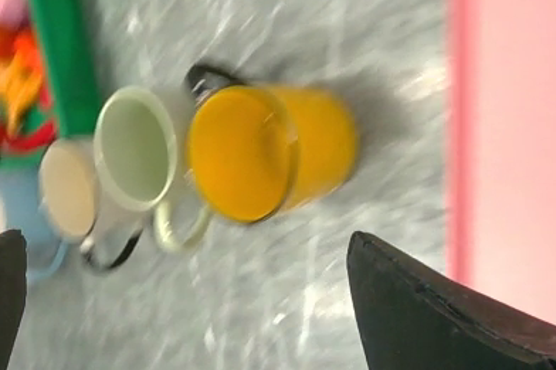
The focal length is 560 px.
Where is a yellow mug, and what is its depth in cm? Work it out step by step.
Pixel: (270, 148)
Endpoints: (187, 136), (352, 170)
Size in pixels = √((352 - 187)² + (170 - 136)²) = 168 px
Actual size ≈ 11.6 cm
Depth = focal length × actual size / size in pixels = 560 × 11.6 / 168 = 38.7 cm
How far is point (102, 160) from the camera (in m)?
0.436
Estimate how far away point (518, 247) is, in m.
0.325
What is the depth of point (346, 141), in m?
0.372
